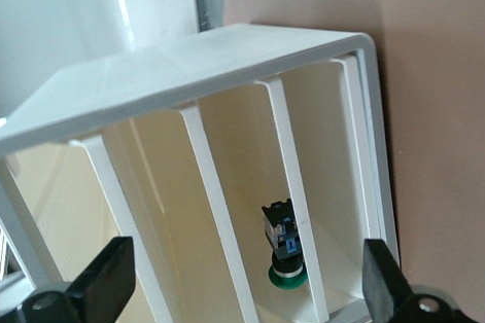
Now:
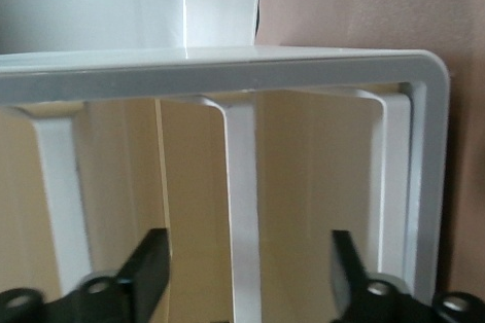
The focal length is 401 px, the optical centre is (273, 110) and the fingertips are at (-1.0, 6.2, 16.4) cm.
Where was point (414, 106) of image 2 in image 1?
[359, 61]
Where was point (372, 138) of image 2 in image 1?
[339, 81]
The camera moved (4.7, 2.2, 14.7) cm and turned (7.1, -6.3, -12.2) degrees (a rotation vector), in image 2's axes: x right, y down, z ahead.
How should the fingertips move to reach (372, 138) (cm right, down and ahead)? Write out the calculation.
Match in image 1: (339, 81)
Lens distortion: small
Without the rotation = (339, 81) rotated by (-7.1, 6.3, 12.2) degrees = (385, 150)
Parallax in x = 385 - 372 = 13 px
Pixels from centre = 385 - 273 = 112 px
Depth = (focal length * move right - pixels from centre * move ahead) / parallax = (401 * 4.7 - 112 * 14.7) / 13 = (1884.7 - 1646.4) / 13 = 238.3 / 13 = 18.3 cm
Right of the camera = (x - centre x) * depth / focal length = (372 - 273) * 18.3 / 401 = 4.5 cm
Down from the camera = (y - centre y) * depth / focal length = (138 - 110) * 18.3 / 401 = 1.3 cm
Offset = (right, down, depth) - fingertips = (4.5, 1.3, 18.3) - (-1.0, 6.2, 16.4) = (5.5, -4.9, 1.9) cm
Between the fingers? no
